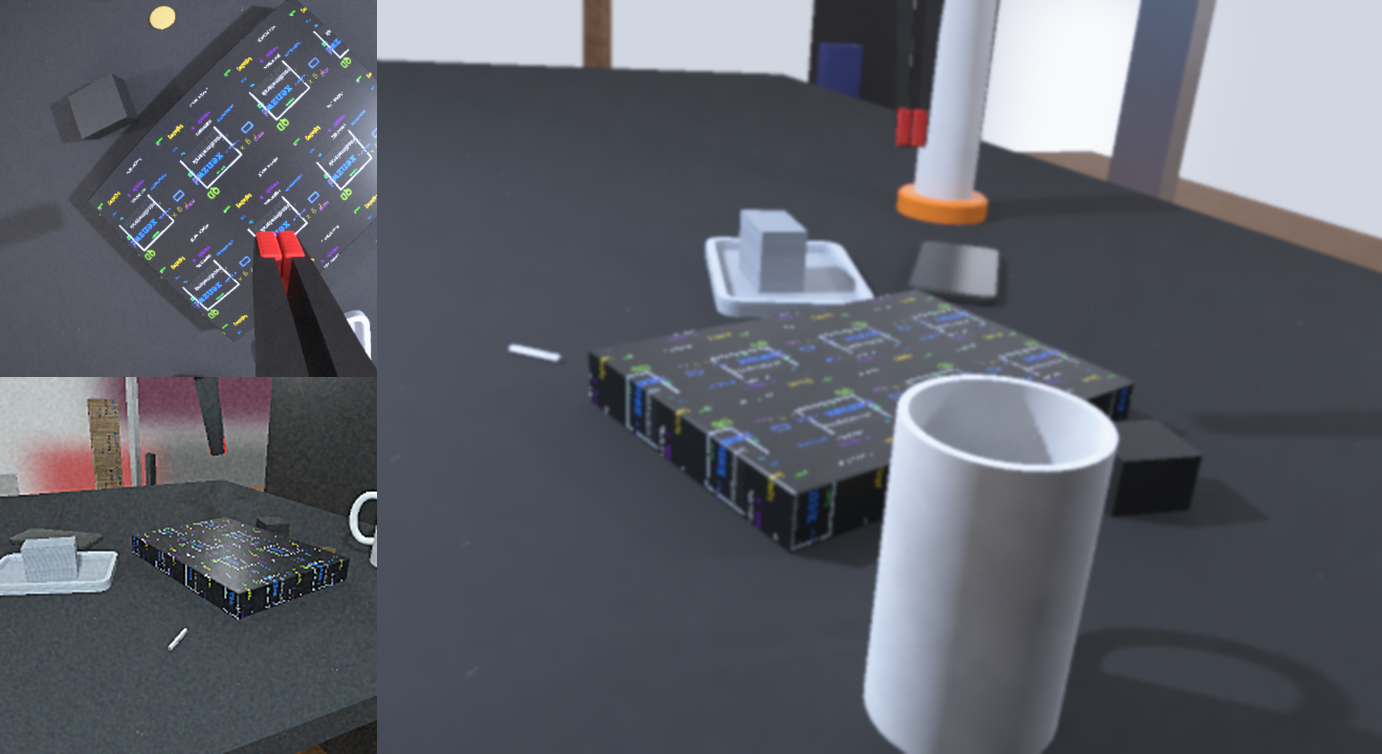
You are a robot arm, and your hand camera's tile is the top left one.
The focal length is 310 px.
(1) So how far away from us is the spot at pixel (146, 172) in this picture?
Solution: 238 mm
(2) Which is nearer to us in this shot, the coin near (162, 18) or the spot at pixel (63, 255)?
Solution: The coin near (162, 18)
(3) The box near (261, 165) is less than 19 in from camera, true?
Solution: Yes
